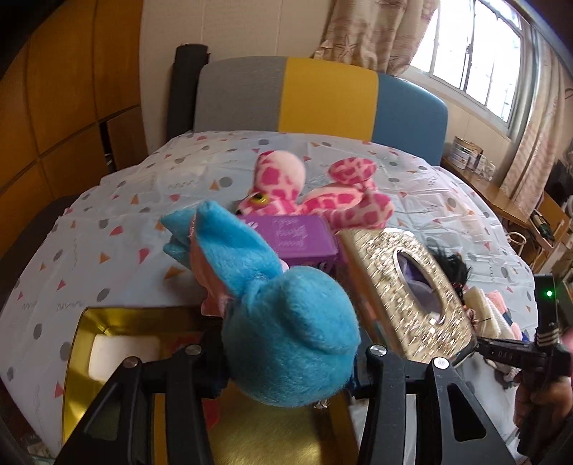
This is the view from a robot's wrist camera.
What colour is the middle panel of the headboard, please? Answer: Mustard yellow
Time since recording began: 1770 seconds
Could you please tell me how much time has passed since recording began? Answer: 1770 seconds
Please give distance of the blue plush toy located at 283,333 from the embossed silver tissue box located at 405,286. (Unit: centimetres) Answer: 14.9 cm.
depth of the point at 307,247 relative to the point at 204,226, how much more
(Unit: centimetres) Answer: 11.0 cm.
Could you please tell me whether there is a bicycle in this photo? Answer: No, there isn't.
Is it the embossed silver tissue box located at 405,286 or the purple box located at 297,240 that's closer to the camera? Answer: The embossed silver tissue box.
Which is the far one, the blue plush toy located at 283,333 or the patterned bedspread located at 107,222? Answer: The patterned bedspread.
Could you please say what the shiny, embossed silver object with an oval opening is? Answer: It looks like a decorative tissue box.
